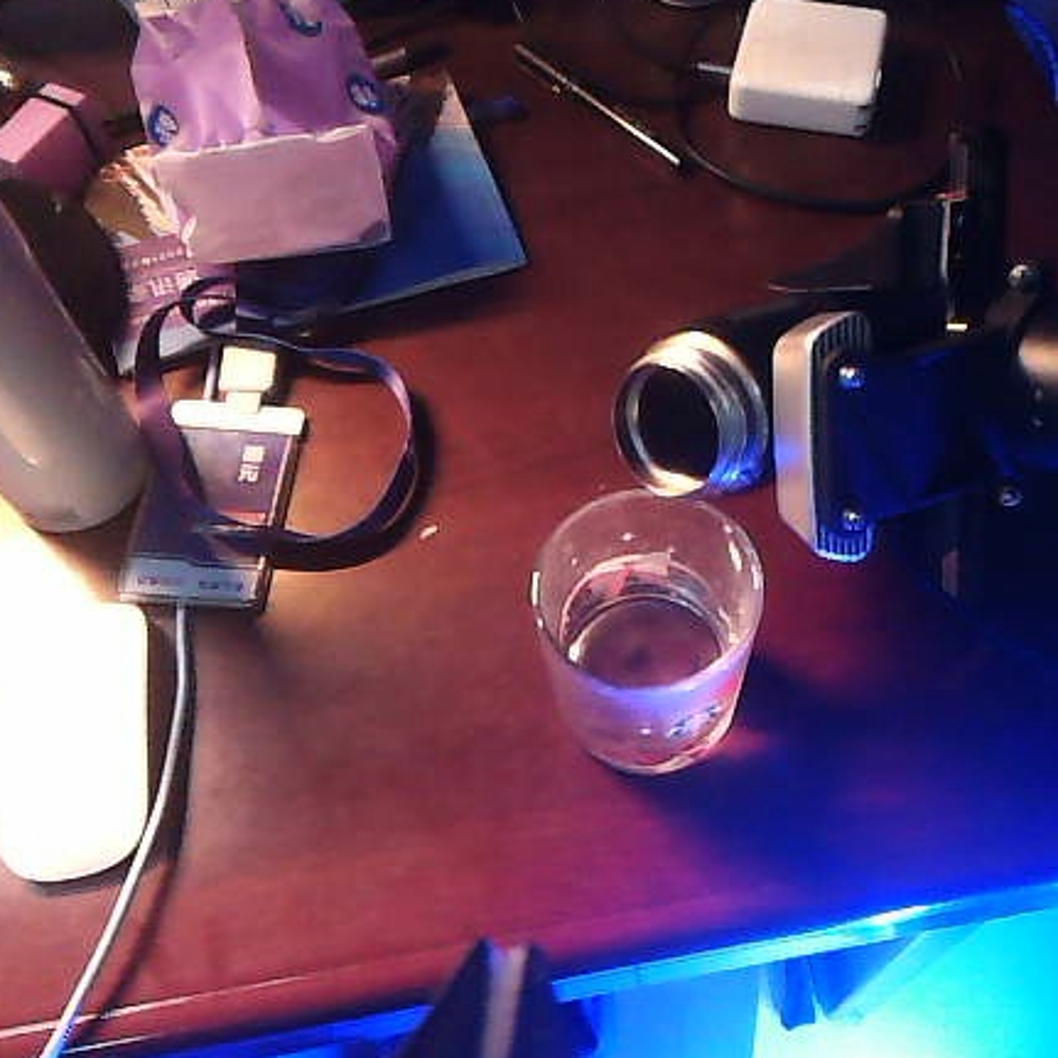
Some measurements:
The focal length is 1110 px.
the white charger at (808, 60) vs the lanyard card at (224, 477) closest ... lanyard card
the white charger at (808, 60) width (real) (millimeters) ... 80
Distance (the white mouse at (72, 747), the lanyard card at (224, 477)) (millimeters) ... 133
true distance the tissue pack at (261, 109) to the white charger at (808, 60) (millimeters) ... 293
